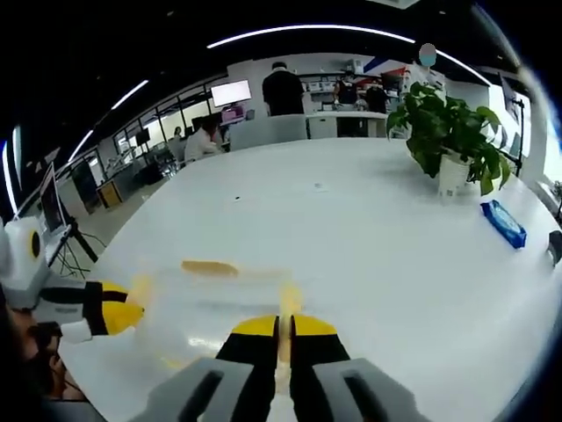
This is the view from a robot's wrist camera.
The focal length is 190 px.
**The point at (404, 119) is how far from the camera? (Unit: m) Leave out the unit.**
0.35

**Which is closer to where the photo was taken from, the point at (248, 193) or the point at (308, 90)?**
point at (248, 193)

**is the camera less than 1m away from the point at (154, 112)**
no

